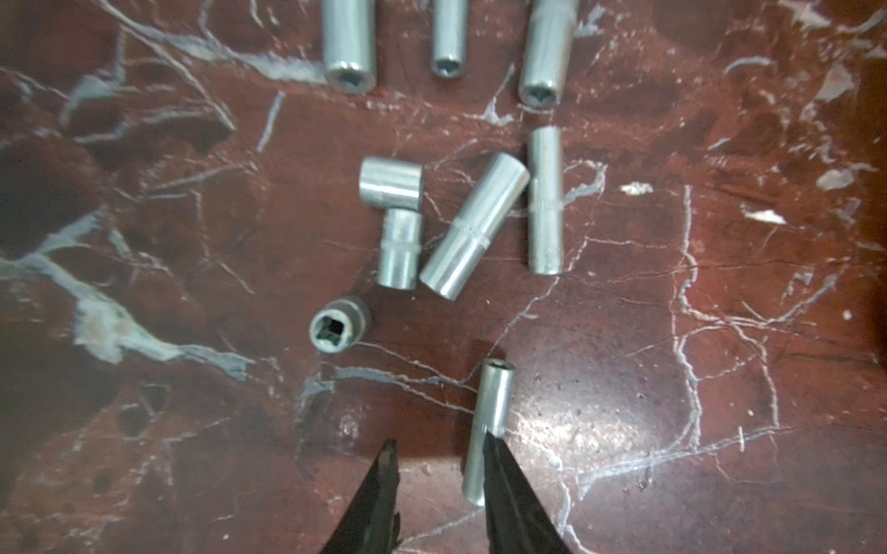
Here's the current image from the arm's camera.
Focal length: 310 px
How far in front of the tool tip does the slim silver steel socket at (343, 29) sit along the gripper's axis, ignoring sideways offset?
5.5 cm
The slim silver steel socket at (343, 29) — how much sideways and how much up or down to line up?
left: 3.1 cm, then up: 10.8 cm
